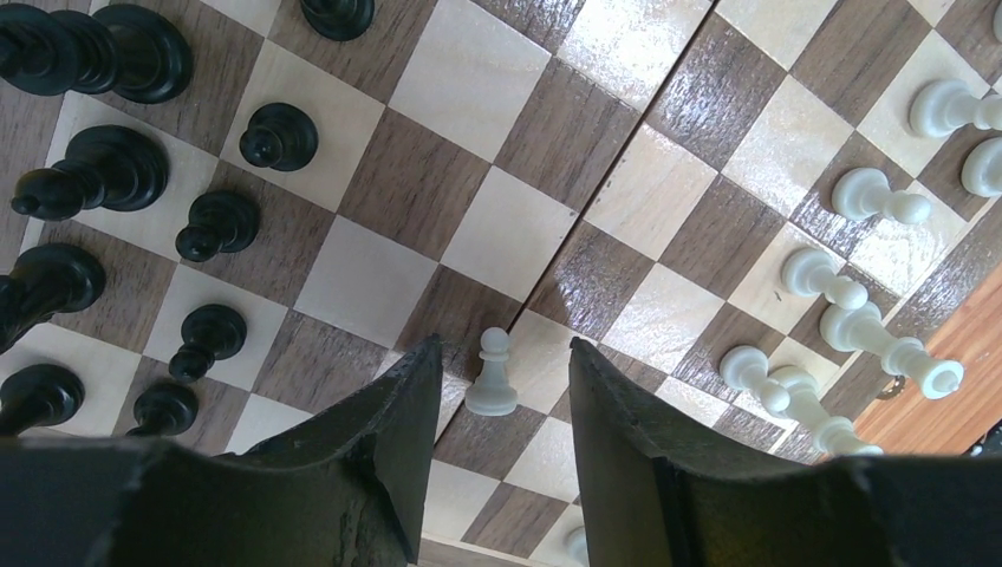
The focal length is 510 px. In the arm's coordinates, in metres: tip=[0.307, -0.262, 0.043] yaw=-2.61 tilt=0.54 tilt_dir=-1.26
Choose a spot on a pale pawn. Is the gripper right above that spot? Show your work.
Pale pawn: at (948, 109)
Going straight down, the gripper lands at: (504, 343)
Offset right in the image ≈ 0.122 m
Offset up in the image ≈ 0.067 m
Image right, in the arm's axes = (cos(yaw), sin(yaw)) = (cos(-2.61), sin(-2.61)) = (-0.862, -0.507)
Image up, in the arm's axes = (-sin(yaw), cos(yaw)) = (0.507, -0.862)
Move = offset right × image right + offset up × image up = 0.122 × (-0.862, -0.507) + 0.067 × (0.507, -0.862) = (-0.071, -0.120) m
Target = tip + move = (0.307, -0.262) + (-0.071, -0.120) = (0.236, -0.382) m
Length of the move = √((-0.071)² + (-0.120)²) = 0.139 m
Lined up (within 0.02 m)? 0.139 ≥ 0.02, so no
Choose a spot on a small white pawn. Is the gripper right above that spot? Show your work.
Small white pawn: at (812, 278)
Going straight down, the gripper lands at: (504, 343)
Offset right in the image ≈ 0.094 m
Offset up in the image ≈ 0.019 m
Image right, in the arm's axes = (cos(yaw), sin(yaw)) = (cos(-2.61), sin(-2.61)) = (-0.862, -0.507)
Image up, in the arm's axes = (-sin(yaw), cos(yaw)) = (0.507, -0.862)
Move = offset right × image right + offset up × image up = 0.094 × (-0.862, -0.507) + 0.019 × (0.507, -0.862) = (-0.071, -0.064) m
Target = tip + move = (0.307, -0.262) + (-0.071, -0.064) = (0.236, -0.326) m
Length of the move = √((-0.071)² + (-0.064)²) = 0.096 m
Lined up (within 0.02 m)? 0.096 ≥ 0.02, so no
